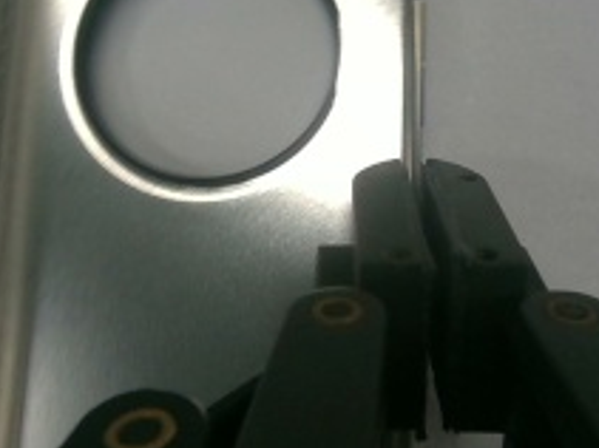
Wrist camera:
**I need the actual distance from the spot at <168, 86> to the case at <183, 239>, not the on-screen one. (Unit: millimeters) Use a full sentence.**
From the spot at <168, 86> to the case at <183, 239> it is 39 mm.

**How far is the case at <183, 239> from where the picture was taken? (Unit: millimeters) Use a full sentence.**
Looking through the camera, the case at <183, 239> is about 102 mm away.

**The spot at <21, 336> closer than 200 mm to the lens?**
Yep.

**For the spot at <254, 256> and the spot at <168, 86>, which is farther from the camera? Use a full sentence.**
Between the spot at <254, 256> and the spot at <168, 86>, the one lying at greater depth is the spot at <168, 86>.

